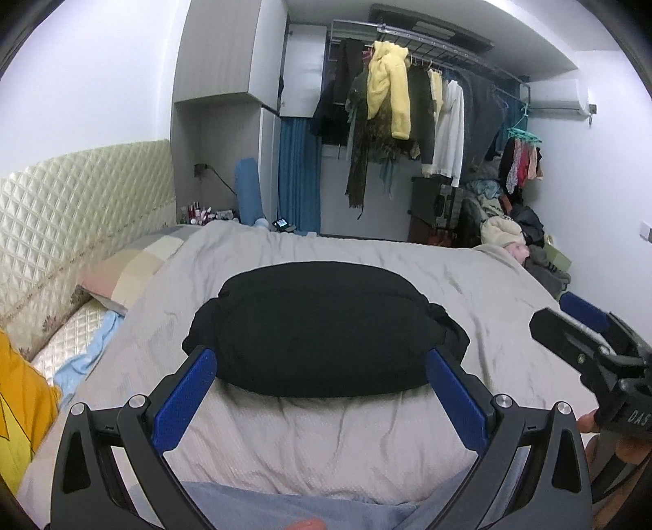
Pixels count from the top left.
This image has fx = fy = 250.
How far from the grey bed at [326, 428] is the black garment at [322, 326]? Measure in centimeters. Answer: roughly 18.3 centimeters
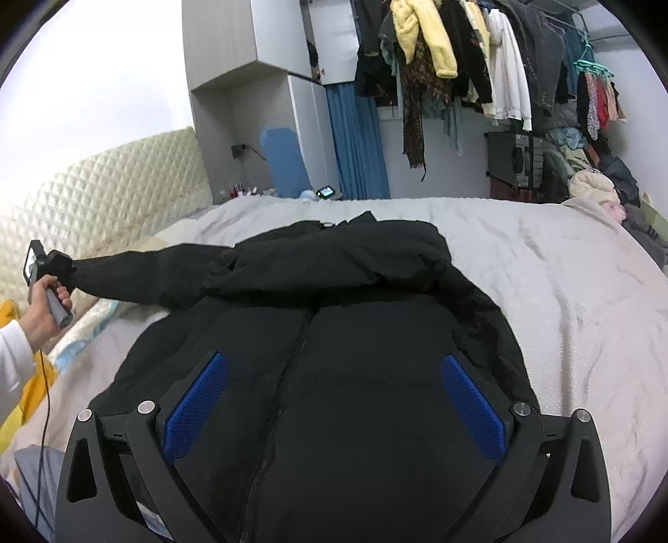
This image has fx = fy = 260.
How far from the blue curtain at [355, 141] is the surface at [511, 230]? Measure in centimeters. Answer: roughly 175.0 centimeters
